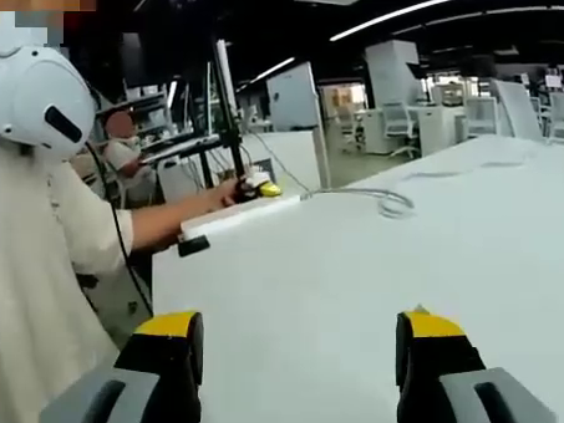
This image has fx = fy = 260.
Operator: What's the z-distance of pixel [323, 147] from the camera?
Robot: 229.2cm
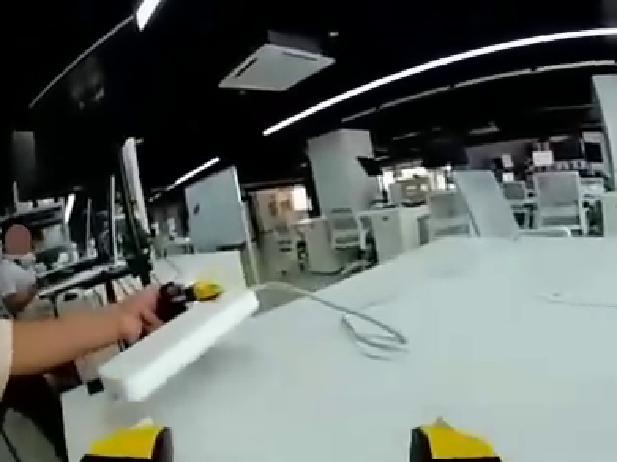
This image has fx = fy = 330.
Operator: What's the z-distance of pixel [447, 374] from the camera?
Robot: 28.6cm
